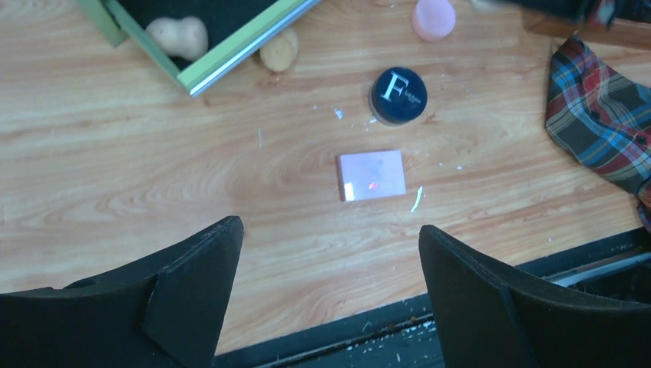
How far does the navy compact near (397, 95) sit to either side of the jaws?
Estimate: 71mm right.
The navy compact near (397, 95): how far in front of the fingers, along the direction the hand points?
Around 237mm to go.
